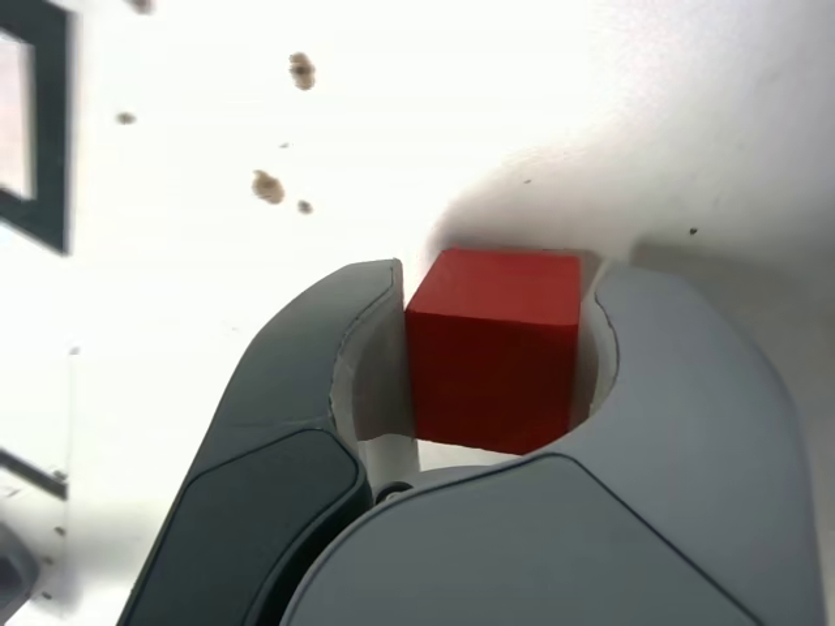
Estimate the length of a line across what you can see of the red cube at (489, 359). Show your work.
True span ~ 5.6 cm
Edge pixels: (484, 447), (496, 252)
Apparent span = sqrt((496 - 484)**2 + (447 - 252)**2) = 195 px
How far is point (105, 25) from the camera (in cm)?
16.1
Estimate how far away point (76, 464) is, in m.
0.292
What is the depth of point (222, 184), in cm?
17.6
